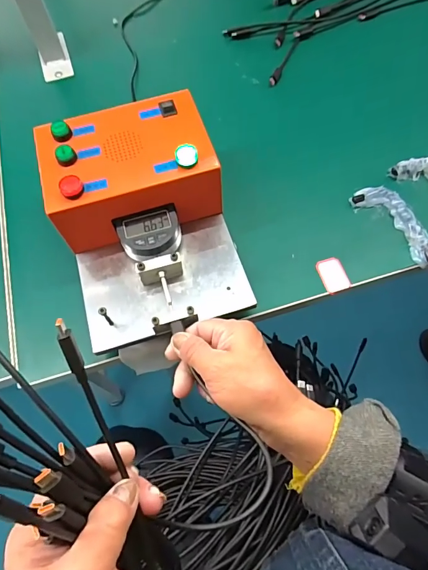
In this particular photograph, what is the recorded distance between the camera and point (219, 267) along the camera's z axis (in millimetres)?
363

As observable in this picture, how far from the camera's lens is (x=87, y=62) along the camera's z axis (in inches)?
21.35

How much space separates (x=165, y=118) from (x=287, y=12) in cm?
36.0

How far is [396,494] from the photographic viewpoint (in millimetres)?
253

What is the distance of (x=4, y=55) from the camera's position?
1.838ft

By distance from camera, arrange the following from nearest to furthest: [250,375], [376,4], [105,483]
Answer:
[105,483]
[250,375]
[376,4]

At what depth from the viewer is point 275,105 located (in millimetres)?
481

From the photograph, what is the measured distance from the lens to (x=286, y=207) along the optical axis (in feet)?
1.422

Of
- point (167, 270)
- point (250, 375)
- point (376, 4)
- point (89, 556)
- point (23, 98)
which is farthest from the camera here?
point (376, 4)

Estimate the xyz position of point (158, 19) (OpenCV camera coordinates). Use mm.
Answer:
(-83, -396, 576)

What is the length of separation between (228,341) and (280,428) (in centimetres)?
7.1

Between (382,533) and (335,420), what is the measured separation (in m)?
0.071

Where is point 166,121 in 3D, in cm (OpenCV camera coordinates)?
(-4.4, -15.2, 35.7)

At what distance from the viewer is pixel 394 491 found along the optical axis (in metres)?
0.254

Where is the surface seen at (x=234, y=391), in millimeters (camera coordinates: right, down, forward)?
(14, 73, 265)

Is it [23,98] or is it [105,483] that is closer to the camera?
[105,483]

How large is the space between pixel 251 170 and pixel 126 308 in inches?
8.54

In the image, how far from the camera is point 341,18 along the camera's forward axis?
21.79 inches

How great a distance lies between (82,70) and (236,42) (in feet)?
0.718

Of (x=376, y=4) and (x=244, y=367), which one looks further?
(x=376, y=4)

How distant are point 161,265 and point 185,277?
3.0 cm

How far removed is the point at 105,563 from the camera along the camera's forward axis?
0.182 metres

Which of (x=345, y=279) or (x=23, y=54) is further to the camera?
(x=23, y=54)
